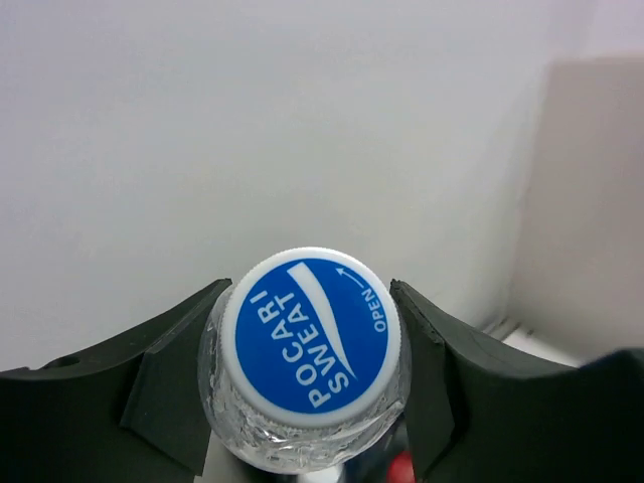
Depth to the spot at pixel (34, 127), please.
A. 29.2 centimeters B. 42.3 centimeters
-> A
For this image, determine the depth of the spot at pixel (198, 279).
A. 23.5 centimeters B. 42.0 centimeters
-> B
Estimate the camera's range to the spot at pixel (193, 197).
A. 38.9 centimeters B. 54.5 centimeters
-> A
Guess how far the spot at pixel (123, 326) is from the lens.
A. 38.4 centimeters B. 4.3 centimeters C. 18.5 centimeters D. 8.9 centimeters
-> A
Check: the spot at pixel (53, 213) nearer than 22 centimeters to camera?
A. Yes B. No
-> B
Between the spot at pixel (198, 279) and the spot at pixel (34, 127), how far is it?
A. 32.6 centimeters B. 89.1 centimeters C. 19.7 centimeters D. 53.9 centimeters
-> C
